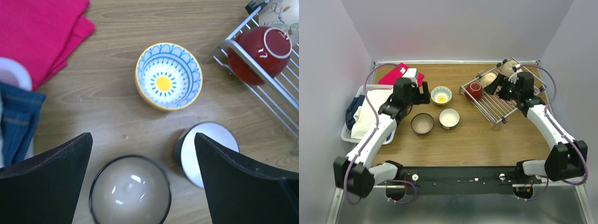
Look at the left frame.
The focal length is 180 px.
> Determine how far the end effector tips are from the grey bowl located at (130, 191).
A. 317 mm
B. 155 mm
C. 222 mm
C. 222 mm
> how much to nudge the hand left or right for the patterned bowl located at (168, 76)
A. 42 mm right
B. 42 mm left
A. 42 mm right
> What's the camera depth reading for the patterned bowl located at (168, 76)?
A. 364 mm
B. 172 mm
A. 364 mm
